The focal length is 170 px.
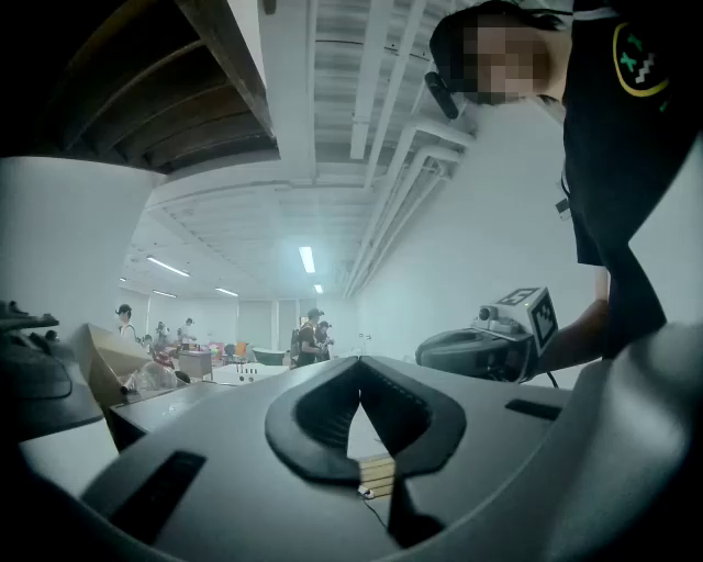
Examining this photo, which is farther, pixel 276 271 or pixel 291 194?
pixel 276 271

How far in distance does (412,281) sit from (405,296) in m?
0.289

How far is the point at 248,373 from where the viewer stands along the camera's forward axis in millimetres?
2532

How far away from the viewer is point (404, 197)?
143.2 cm

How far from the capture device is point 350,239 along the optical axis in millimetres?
2813

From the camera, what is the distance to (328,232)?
253.9 centimetres

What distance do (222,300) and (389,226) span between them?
17.262 ft

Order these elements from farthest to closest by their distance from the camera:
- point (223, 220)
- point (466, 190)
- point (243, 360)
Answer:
point (243, 360)
point (223, 220)
point (466, 190)

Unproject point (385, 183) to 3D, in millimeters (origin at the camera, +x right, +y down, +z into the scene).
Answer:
(281, -860, 1341)

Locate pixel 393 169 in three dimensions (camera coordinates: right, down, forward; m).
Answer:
(0.322, -0.885, 1.161)

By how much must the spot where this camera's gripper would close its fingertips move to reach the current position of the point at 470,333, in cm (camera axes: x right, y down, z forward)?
(16.6, 2.5, 10.1)

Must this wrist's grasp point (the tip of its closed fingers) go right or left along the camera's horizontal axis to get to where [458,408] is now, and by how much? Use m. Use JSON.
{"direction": "right", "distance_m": 0.031}

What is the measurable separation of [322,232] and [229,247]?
1868 mm

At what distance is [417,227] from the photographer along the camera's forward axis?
6.100ft

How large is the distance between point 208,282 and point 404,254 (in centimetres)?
504.0

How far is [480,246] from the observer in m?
1.020

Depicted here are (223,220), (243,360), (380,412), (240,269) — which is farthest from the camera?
(243,360)

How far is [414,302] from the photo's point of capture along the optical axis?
6.626 ft

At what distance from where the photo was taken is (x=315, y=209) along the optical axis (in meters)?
1.904

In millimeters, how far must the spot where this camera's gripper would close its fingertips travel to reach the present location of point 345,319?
4744

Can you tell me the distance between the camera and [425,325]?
5.821 feet

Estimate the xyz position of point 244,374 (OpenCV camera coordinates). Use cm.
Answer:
(-202.4, 176.4, 251.3)

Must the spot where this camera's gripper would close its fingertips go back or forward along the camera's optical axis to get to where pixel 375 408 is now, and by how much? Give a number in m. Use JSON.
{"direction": "back", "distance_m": 0.027}

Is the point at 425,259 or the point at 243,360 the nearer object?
the point at 425,259

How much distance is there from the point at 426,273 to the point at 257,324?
4.790 meters

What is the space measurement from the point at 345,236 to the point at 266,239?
4.215 feet
